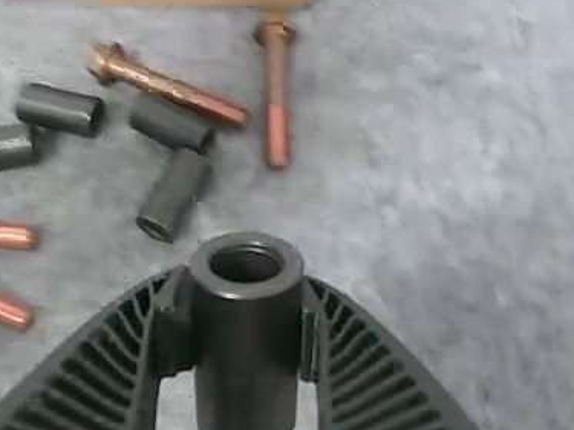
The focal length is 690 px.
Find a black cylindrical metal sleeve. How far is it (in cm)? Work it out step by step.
Location: (228, 342)
Endpoints: (195, 344), (300, 344)
Apparent span = 300 − 195 = 105 px
True span ≈ 1.9 cm
Distance = focal length × true span / apparent span = 690 × 1.9 / 105 = 12.5 cm
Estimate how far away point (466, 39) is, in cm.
32.4
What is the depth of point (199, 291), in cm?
11.6
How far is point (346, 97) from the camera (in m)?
0.309
